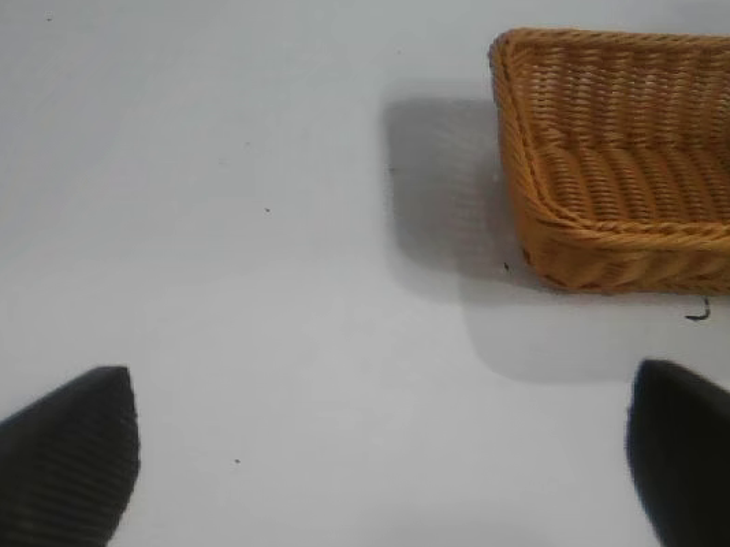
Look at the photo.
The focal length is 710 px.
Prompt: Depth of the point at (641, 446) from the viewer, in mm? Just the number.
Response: 118

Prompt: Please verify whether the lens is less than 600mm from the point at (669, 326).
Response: Yes

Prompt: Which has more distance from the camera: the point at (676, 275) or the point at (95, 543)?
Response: point at (676, 275)

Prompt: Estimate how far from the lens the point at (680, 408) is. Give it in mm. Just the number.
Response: 105

